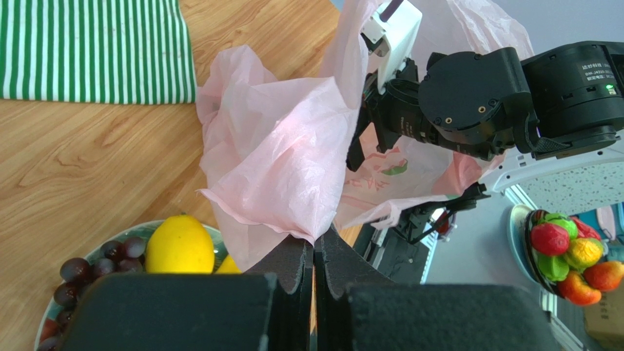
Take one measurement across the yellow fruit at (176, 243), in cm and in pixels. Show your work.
Actual span: about 6.2 cm
Opposite edges: (147, 243), (212, 244)
Apparent span = sqrt((212 - 147)^2 + (244 - 243)^2) = 65 px
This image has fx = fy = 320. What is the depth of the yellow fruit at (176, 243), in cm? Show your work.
Distance from the camera = focal length * actual span / apparent span = 320 * 6.2 / 65 = 30.5 cm
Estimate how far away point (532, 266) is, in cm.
74.2
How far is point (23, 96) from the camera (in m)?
0.330
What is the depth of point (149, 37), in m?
0.424
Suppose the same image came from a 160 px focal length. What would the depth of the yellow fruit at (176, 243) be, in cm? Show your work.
Distance from the camera = focal length * actual span / apparent span = 160 * 6.2 / 65 = 15.3 cm
